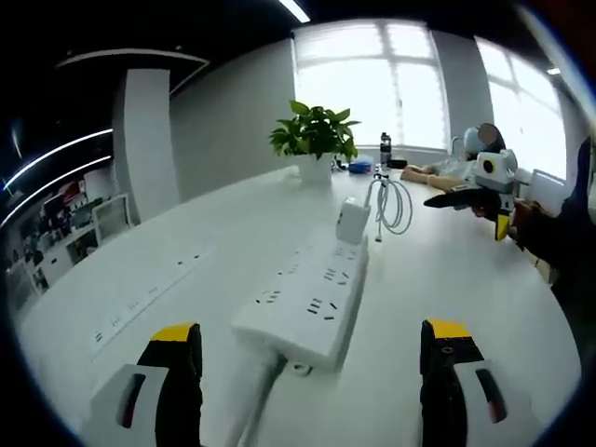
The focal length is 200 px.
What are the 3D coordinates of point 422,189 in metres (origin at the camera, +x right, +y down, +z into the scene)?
(0.422, -0.161, 0.616)

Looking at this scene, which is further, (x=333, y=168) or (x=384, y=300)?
(x=333, y=168)

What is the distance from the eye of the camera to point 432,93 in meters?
1.45

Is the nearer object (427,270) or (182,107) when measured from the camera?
(427,270)

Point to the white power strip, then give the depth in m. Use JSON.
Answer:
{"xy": [303, 307], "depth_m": 0.153}

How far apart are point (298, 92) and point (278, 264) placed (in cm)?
242.4

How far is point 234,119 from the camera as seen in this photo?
88.63 inches

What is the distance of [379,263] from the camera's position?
0.25 m

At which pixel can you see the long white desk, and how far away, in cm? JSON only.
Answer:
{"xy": [447, 279], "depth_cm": 19.7}

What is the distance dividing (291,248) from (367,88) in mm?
2293

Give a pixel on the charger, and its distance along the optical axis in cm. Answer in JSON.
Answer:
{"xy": [352, 222], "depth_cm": 24.3}

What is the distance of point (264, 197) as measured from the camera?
0.64 meters

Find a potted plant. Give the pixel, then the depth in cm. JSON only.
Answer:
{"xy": [315, 140], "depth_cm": 67.1}

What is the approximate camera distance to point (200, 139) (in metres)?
2.52

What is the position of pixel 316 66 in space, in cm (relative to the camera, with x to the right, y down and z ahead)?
(11.9, -203.1, 175.3)

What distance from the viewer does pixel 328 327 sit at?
138 mm

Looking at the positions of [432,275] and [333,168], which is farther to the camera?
[333,168]

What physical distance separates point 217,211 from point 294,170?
31.42 inches

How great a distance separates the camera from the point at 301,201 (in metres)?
0.56

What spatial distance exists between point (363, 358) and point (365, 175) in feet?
2.94

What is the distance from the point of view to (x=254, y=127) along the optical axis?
2.22 metres
